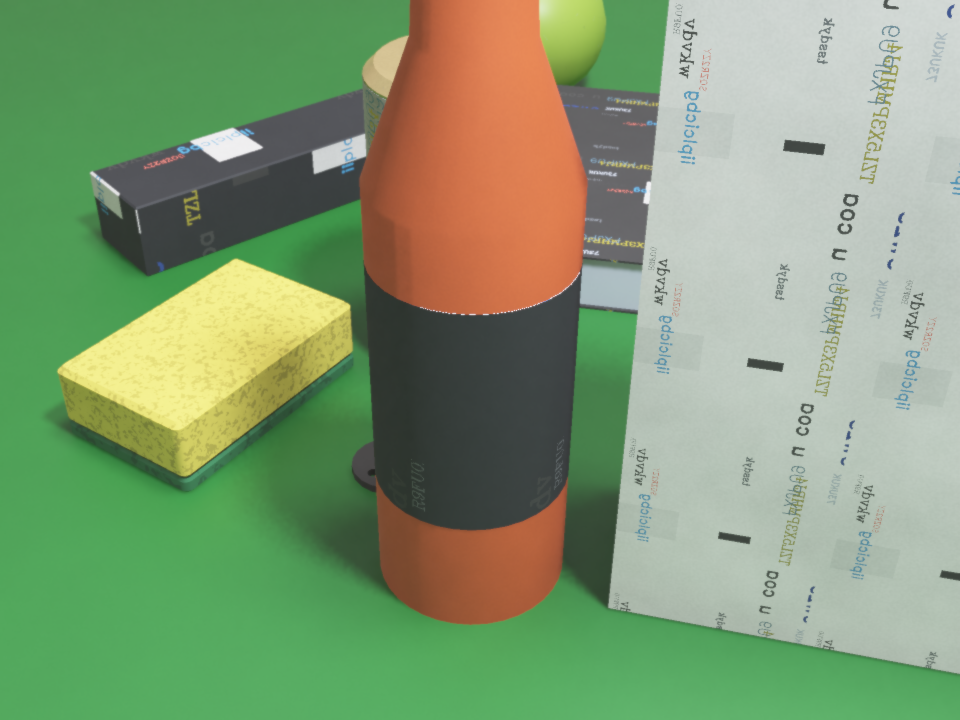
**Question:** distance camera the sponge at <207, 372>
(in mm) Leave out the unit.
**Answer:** 431

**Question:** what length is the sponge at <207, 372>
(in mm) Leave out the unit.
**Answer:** 103

